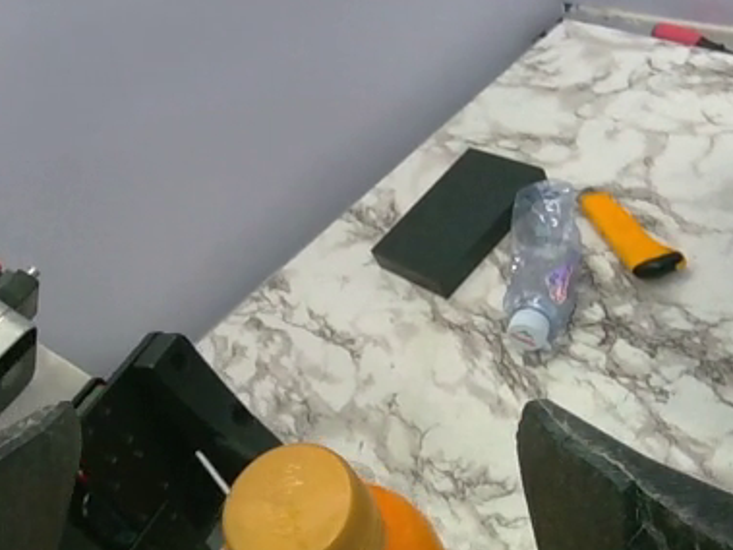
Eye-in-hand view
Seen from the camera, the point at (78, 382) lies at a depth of 28 cm.
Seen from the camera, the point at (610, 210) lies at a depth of 69 cm.
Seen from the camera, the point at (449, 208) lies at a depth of 77 cm.
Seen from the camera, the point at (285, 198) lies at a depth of 88 cm.
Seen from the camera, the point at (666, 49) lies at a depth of 83 cm.
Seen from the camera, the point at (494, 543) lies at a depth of 55 cm.
